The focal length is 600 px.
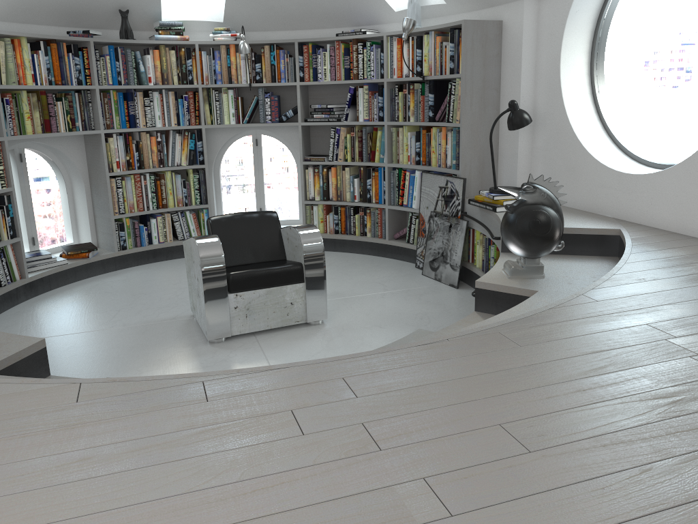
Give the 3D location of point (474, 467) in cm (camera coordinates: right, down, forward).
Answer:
(28, 50, 134)

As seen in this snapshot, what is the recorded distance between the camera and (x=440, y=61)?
4.92m

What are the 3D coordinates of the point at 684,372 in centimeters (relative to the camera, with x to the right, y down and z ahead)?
(98, 37, 177)

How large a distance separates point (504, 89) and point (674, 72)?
28973mm

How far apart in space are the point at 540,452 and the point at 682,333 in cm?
97

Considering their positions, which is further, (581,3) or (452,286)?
(452,286)

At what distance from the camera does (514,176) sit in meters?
4.74

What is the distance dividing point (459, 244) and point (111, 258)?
316cm

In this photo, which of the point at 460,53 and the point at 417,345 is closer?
the point at 417,345

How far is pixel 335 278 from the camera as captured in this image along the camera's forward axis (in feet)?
17.0

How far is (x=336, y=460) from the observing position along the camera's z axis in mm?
1378

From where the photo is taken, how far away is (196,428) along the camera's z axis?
154 centimetres

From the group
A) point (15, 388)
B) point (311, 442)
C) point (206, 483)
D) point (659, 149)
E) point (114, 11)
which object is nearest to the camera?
point (206, 483)

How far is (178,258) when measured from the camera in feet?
19.6

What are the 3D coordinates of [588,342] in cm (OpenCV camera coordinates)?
(79, 33, 199)

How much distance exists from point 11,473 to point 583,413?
138cm

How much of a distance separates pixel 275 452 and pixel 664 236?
2841 millimetres

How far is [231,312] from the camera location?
3843 millimetres

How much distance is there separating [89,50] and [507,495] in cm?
516

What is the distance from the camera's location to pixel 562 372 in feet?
5.86

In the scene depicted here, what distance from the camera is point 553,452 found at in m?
1.39

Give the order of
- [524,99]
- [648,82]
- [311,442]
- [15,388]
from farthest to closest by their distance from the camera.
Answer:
[648,82] → [524,99] → [15,388] → [311,442]

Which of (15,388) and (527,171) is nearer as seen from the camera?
(15,388)
